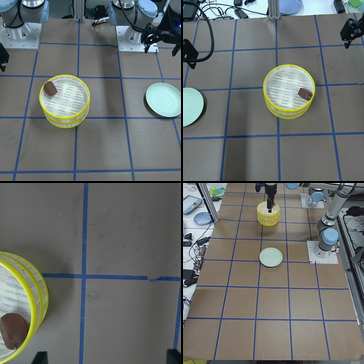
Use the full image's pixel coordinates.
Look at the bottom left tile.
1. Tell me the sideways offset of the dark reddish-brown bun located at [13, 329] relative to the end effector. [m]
left: 0.154
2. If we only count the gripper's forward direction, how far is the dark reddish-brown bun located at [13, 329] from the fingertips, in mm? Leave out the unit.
190
